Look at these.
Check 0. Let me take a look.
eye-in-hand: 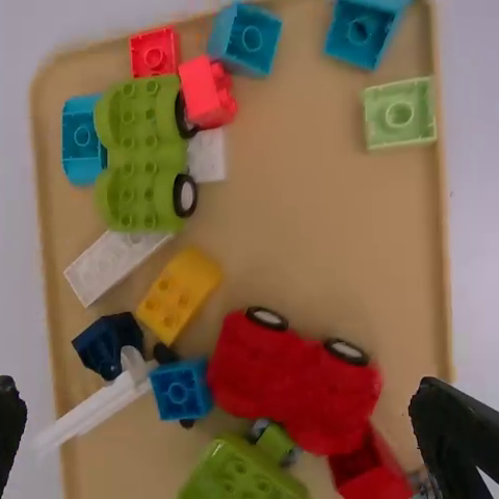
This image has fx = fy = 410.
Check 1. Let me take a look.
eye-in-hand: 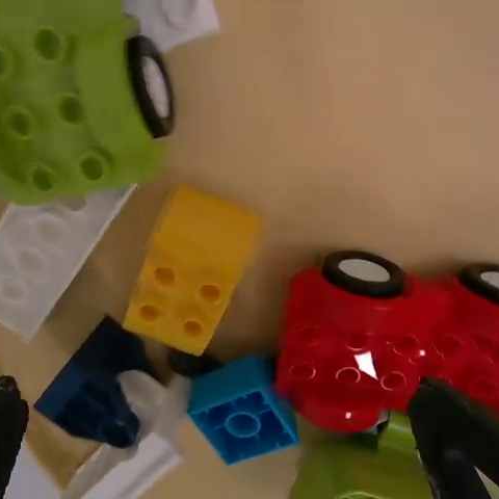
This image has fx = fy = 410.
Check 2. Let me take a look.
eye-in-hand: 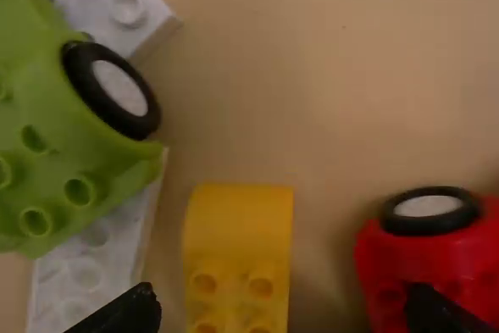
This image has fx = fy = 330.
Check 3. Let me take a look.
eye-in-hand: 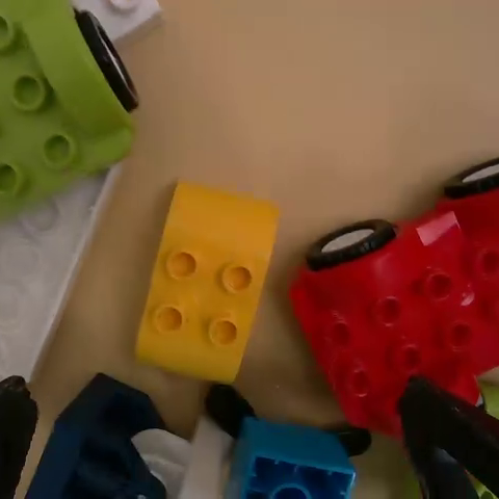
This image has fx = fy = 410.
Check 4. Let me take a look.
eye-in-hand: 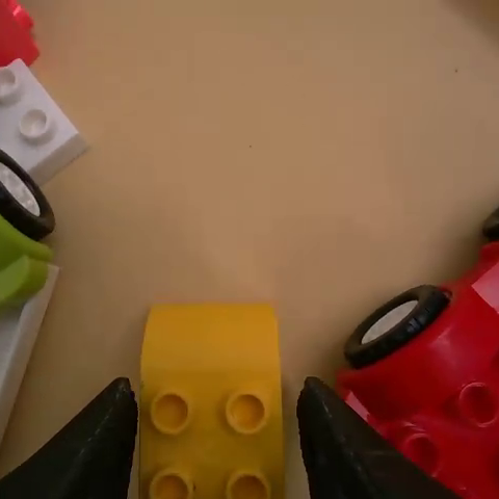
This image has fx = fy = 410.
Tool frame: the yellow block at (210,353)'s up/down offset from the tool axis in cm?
1.3 cm up.
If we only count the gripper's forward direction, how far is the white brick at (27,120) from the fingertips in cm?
4.8 cm along the approach axis.
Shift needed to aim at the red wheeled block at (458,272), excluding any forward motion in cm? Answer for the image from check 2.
Adjust 4.7 cm right and 1.4 cm up.
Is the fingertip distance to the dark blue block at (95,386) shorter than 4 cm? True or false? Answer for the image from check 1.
False.
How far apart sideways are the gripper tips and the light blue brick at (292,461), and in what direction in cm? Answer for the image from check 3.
About 2.2 cm right.
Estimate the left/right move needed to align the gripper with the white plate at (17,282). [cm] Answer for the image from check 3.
Best guess: 6.2 cm left.
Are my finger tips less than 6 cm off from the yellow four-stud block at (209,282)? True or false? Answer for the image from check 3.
True.
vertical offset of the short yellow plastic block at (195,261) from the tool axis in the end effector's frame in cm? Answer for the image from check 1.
Estimate: 1.1 cm up.
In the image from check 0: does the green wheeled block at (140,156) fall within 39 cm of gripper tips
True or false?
True.
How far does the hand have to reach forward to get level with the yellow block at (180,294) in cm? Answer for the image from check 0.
Approx. 14.7 cm.
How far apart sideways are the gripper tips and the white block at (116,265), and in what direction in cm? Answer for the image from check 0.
About 6.7 cm left.
